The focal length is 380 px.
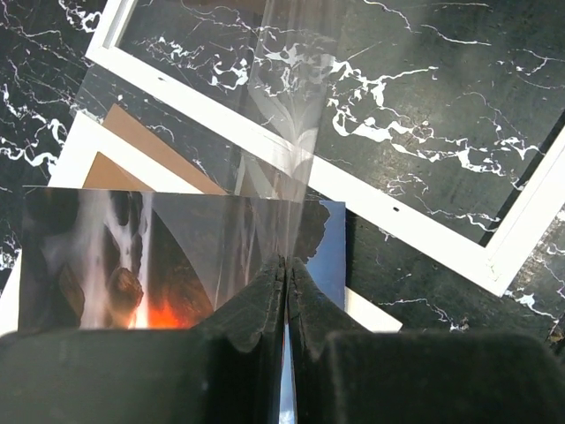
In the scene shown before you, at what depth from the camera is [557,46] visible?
0.262m

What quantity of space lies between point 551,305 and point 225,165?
28.4cm

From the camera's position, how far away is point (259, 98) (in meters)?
0.351

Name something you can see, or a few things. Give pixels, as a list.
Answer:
- clear flexible sheet (299, 106)

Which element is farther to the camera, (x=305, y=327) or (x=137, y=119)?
(x=137, y=119)

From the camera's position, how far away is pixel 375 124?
30.9cm

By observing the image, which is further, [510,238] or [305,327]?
[510,238]

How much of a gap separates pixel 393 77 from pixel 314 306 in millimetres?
263

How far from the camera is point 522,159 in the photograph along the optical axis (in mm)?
268

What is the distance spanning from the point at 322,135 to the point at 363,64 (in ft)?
0.217

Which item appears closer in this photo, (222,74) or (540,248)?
(540,248)

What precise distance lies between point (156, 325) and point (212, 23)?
30.1 cm

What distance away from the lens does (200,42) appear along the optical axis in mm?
375

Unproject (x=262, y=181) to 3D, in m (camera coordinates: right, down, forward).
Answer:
(-0.018, -0.027, 0.347)

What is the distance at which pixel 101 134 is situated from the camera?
41.7 centimetres

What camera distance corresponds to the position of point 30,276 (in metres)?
0.452

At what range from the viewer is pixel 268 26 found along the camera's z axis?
34.9cm

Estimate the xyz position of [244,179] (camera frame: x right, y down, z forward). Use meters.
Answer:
(-0.035, -0.030, 0.353)
